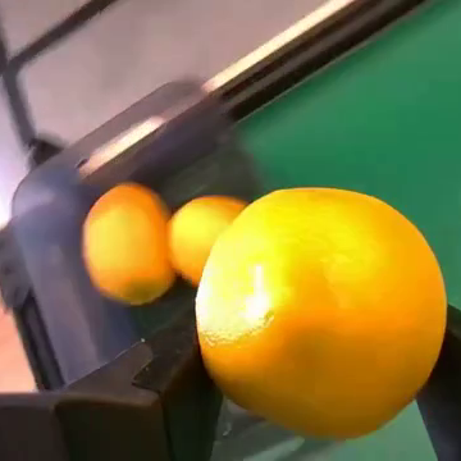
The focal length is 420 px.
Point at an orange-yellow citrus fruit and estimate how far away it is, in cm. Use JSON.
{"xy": [319, 307], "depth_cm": 6.7}
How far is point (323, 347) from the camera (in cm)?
6.7
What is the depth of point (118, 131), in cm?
24.0
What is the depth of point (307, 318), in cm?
6.7
